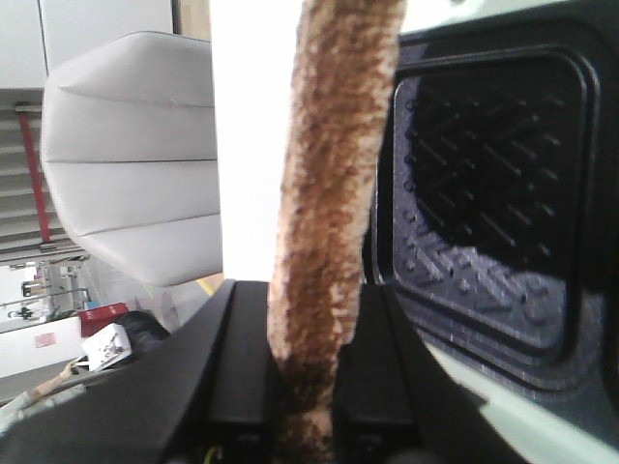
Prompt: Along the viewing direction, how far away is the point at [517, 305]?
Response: 0.179 m

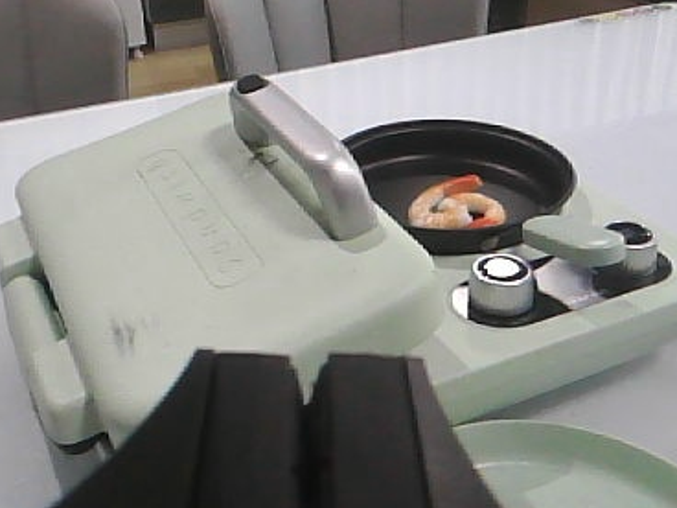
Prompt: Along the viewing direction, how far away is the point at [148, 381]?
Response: 0.384 m

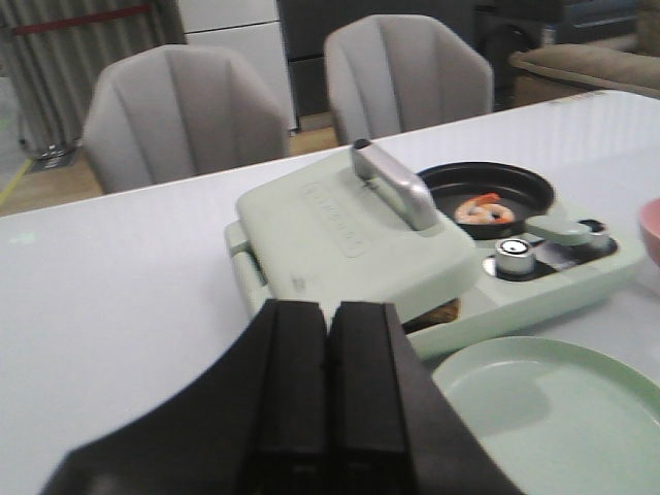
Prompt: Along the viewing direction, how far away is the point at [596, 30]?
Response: 1.982 m

